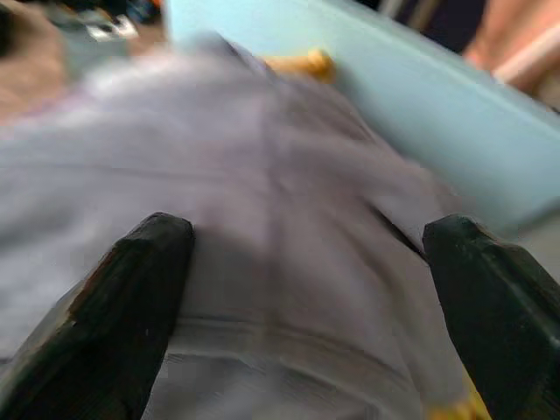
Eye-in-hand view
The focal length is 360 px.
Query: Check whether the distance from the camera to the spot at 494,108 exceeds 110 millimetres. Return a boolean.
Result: True
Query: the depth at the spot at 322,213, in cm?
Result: ~11 centimetres.
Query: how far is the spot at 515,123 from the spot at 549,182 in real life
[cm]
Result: ~5 centimetres.
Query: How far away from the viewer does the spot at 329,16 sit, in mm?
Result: ~223 millimetres.
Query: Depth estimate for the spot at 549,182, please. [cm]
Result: ~22 centimetres.
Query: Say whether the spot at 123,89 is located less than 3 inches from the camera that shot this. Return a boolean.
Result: False
